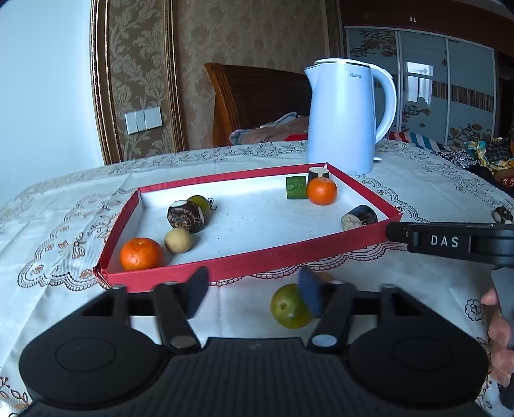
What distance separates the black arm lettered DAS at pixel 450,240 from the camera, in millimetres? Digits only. 111
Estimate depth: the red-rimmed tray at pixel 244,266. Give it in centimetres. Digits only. 22
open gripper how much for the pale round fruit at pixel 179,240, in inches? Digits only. 1
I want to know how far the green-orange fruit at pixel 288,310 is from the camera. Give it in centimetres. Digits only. 15
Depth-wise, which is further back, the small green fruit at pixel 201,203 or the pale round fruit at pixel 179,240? small green fruit
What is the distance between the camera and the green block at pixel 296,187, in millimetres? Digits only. 338
